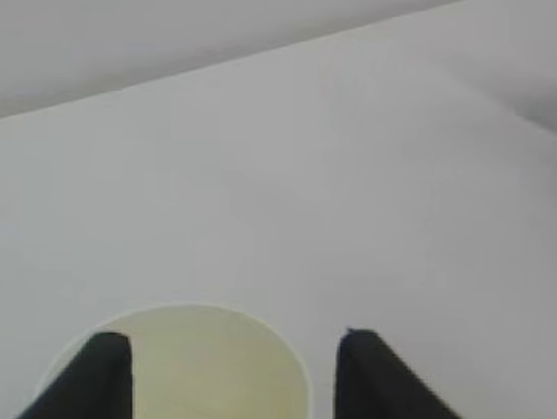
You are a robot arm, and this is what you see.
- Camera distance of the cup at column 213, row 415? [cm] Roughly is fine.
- approx. 24 centimetres
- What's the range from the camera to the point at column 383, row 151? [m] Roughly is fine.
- approx. 0.45 metres
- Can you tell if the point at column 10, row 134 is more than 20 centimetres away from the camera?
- yes
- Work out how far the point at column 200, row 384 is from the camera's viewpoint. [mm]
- approx. 233 millimetres
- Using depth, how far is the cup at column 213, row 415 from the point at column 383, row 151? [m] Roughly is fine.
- approx. 0.25 metres
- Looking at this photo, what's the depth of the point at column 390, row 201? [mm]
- approx. 410 millimetres
